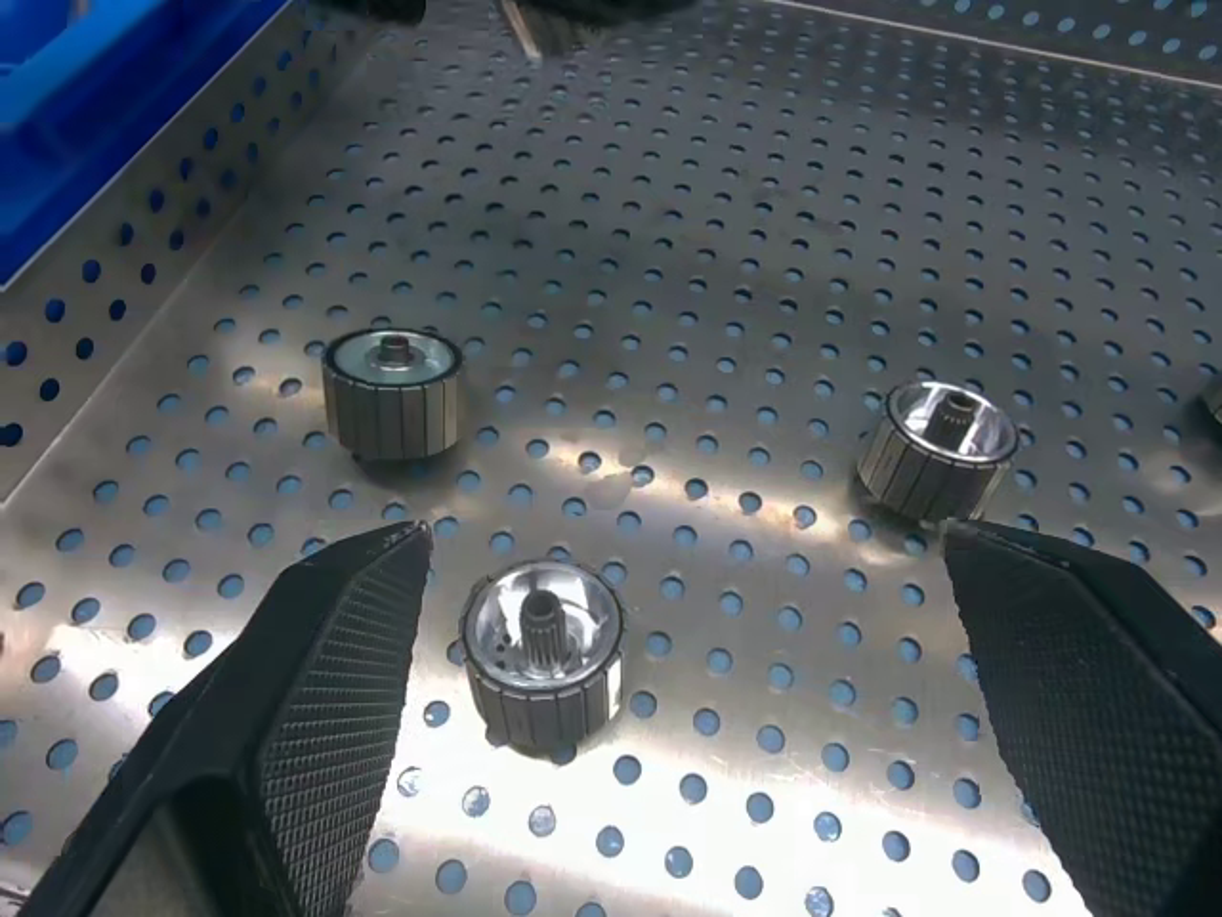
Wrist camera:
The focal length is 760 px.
the ribbed silver roller seen at (x=392, y=381) span across: 37 mm
real distance the blue bin seen at (x=96, y=81) to the ribbed silver roller seen at (x=392, y=381): 141 mm
